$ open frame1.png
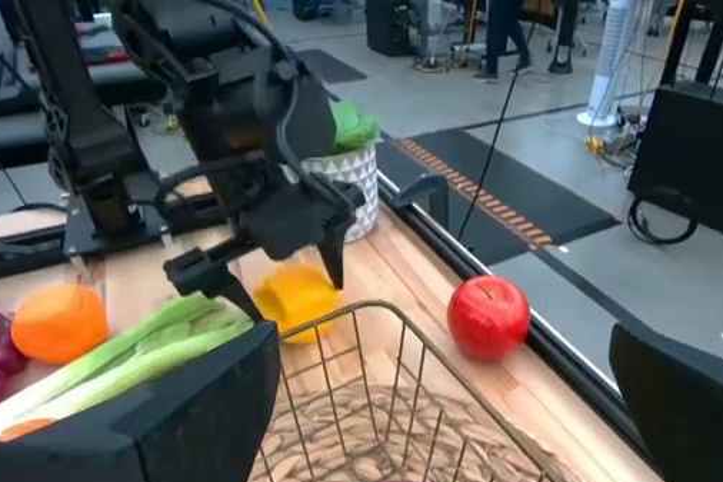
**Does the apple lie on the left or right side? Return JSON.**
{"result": "right"}

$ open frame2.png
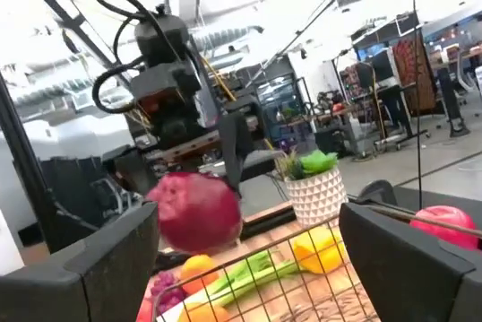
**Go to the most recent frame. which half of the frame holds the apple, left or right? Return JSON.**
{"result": "right"}

